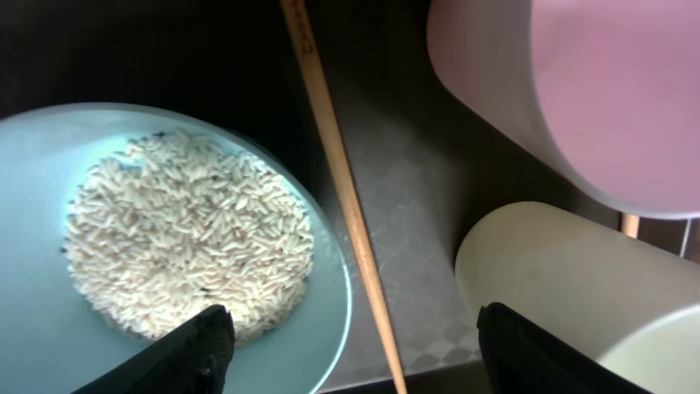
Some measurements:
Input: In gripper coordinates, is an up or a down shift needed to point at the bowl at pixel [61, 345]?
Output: down
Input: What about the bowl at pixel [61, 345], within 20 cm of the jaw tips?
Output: yep
